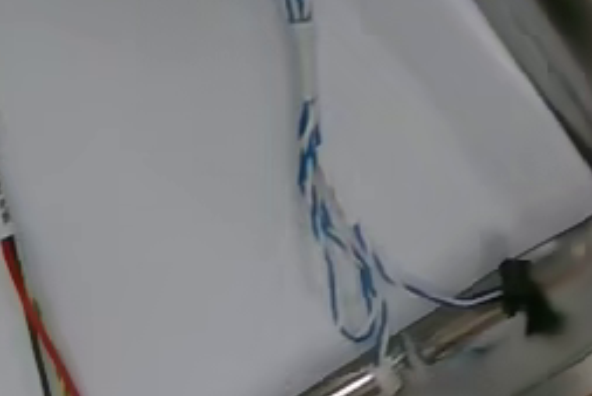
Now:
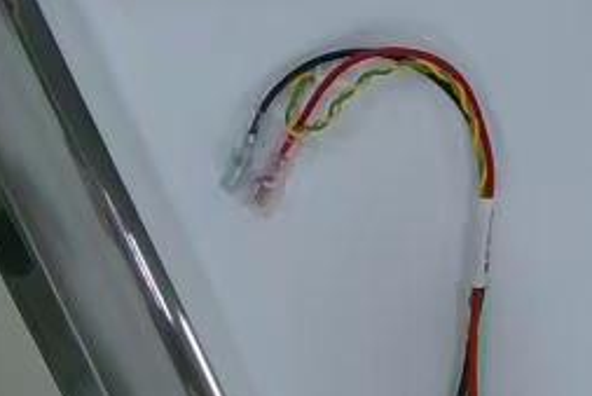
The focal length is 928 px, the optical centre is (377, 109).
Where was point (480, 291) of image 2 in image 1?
[9, 240]
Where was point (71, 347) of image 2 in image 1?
out of view
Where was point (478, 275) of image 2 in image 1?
[0, 226]
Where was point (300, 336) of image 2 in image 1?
out of view
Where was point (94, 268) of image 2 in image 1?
out of view
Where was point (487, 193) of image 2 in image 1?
out of view
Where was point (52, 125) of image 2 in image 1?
out of view
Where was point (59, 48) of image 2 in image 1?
out of view
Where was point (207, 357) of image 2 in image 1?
out of view
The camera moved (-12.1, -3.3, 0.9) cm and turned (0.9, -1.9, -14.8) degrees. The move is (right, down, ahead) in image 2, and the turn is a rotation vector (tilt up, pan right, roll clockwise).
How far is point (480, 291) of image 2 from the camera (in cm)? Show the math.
In image 1: (9, 240)
Lens distortion: small
With the camera's turn undone = (9, 240) rotated by (-0.9, 1.9, 14.8) degrees = (21, 160)
Shift in x = 21 - 480 = -459 px
Pixels from centre = 21 - 377 = -356 px
Depth = (focal length × move right - pixels from centre × move ahead) / shift = (928 × (-12.1) - (-356) × 0.9) / (-459) = (-11228.8 - (-320.4)) / (-459) = -10908.4 / (-459) = 23.8 cm
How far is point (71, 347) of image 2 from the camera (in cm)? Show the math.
In image 1: out of view, so can't triangulate
Estimated depth ≈ 22.1 cm
